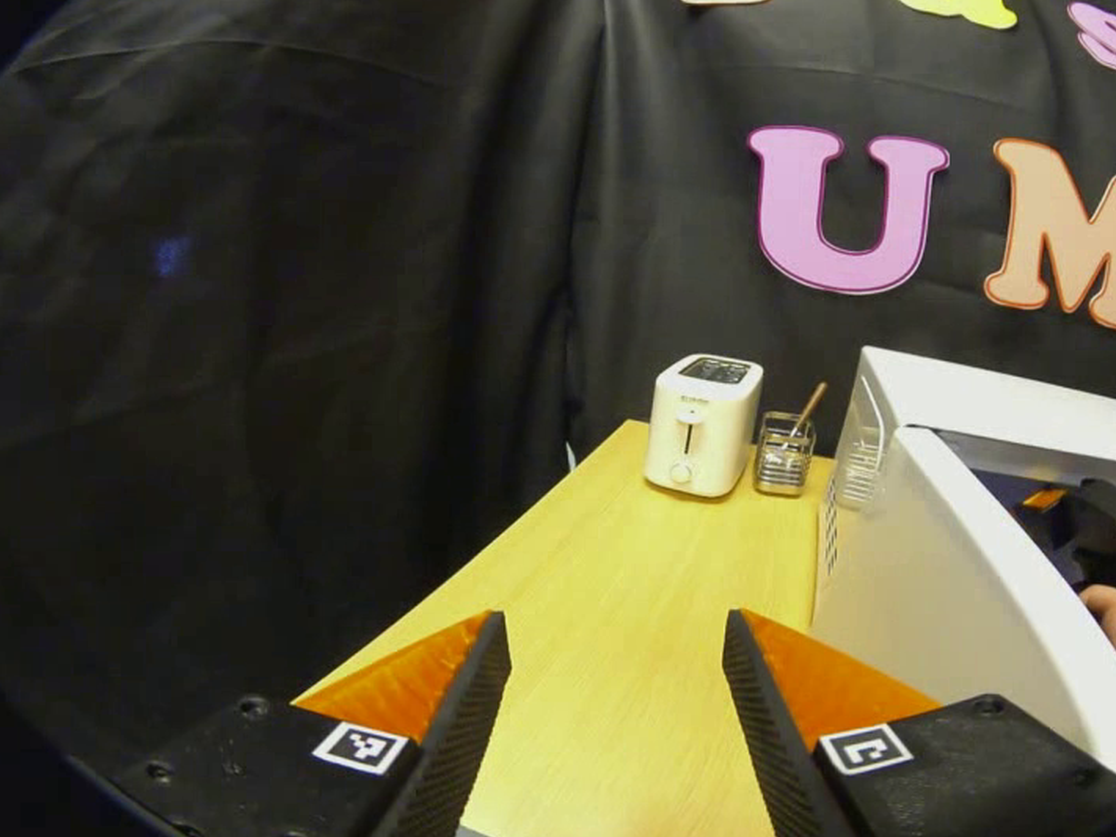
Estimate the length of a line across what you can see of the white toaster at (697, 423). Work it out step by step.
Real span ≈ 12.7 cm
Edges: (650, 415), (751, 433)
Span in pixels = √((751 − 650)² + (433 − 415)²) = 103 px
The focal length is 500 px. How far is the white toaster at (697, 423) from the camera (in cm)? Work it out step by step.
Distance = focal length × real span / span in pixels = 500 × 12.7 / 103 = 61.7 cm
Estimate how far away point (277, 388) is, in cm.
41.8
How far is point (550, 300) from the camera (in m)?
0.820
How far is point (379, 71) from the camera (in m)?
0.406
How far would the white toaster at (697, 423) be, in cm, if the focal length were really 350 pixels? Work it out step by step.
Distance = focal length × real span / span in pixels = 350 × 12.7 / 103 = 43.2 cm
